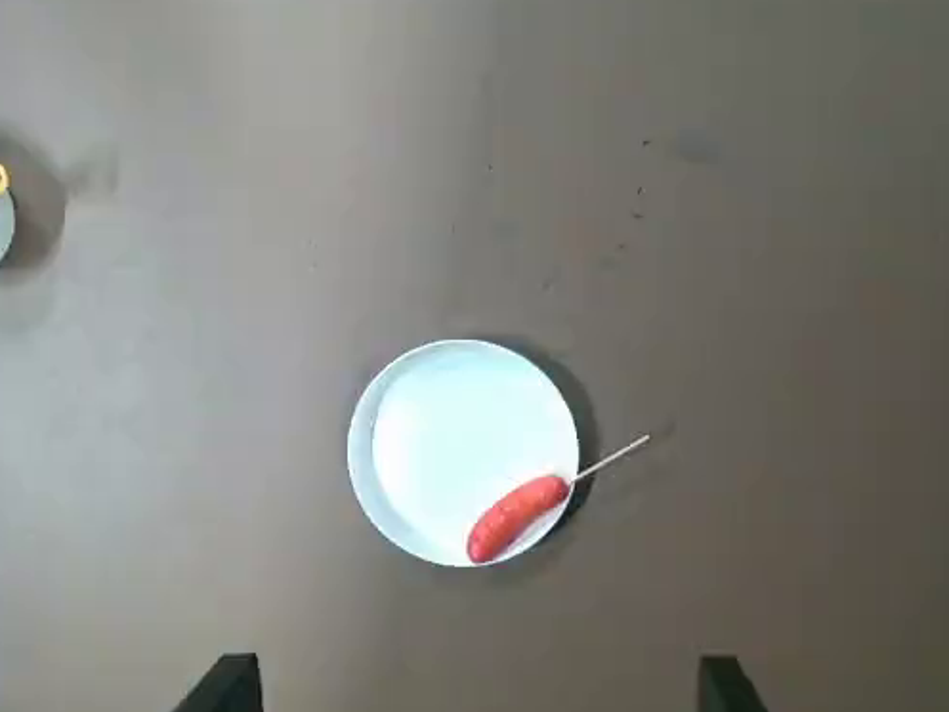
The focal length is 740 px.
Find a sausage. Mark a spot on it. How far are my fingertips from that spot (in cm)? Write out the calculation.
Where the fingertips would meet: at (485, 663), depth ≈ 15.6 cm
Sausage: at (529, 501), depth ≈ 57.6 cm
Ahead = object depth - fingertip depth = 57.6 - 15.6 = 42.0 cm
Right of the fingertips ≈ 1.2 cm
Down from the fingertips ≈ 2.1 cm
Distance = √(ahead² + right² + down²) = √(42.0² + 1.2² + 2.1²) = 42.1 cm
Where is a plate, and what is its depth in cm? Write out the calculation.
Position in the image: (461, 420)
Opposite edges: (371, 518), (539, 369)
Size in the image = √((539 - 371)² + (518 - 369)²) = 225 px
Physical size ≈ 18.1 cm
Depth = focal length · physical size / size in the image = 740 · 18.1 / 225 = 59.5 cm
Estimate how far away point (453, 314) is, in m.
0.59
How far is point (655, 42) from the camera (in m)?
0.56
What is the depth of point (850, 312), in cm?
57.4
